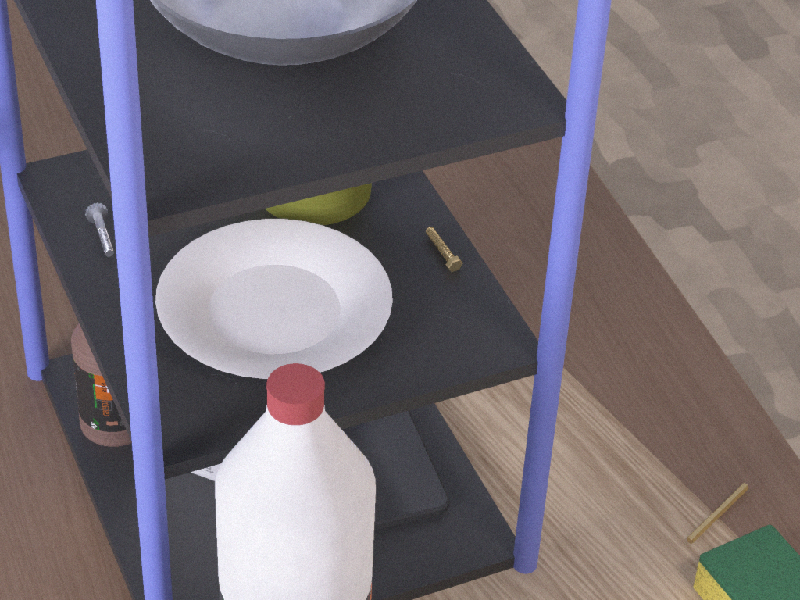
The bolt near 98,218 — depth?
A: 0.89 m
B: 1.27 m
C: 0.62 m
B: 1.27 m

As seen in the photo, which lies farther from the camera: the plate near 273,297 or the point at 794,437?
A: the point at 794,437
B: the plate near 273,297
A: the point at 794,437

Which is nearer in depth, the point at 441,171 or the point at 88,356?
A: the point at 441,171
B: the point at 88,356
B: the point at 88,356

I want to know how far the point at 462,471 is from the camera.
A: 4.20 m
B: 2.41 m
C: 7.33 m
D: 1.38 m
D: 1.38 m

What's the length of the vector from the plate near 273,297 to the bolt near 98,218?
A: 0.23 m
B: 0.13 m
B: 0.13 m

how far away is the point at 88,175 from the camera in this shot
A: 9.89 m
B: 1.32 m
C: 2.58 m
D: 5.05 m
B: 1.32 m

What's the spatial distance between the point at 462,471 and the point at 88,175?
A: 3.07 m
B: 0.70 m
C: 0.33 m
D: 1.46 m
C: 0.33 m

